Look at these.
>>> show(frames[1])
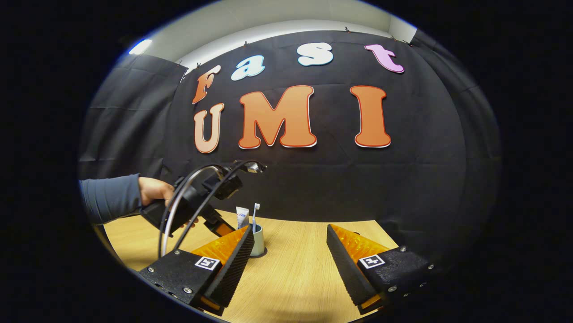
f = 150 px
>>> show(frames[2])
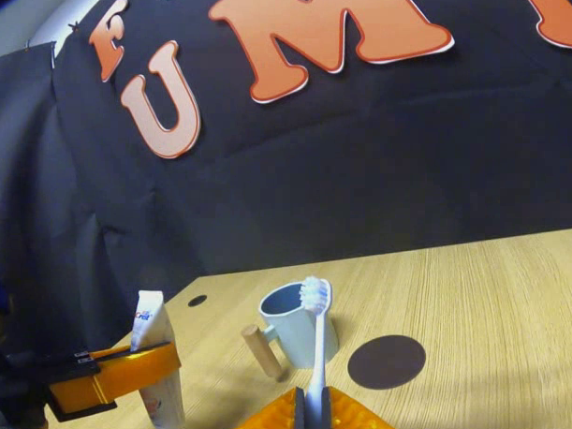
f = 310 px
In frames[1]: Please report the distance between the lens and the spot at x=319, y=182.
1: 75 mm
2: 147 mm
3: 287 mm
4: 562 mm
4: 562 mm
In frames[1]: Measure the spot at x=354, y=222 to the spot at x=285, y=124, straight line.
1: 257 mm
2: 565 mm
2: 565 mm
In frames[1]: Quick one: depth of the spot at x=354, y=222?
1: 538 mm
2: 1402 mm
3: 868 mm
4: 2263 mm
1: 538 mm
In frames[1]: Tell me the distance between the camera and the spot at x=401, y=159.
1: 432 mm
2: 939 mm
1: 432 mm
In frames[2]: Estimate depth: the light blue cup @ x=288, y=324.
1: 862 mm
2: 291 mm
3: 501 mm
2: 291 mm
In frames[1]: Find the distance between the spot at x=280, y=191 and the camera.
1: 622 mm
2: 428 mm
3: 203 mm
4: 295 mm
1: 622 mm
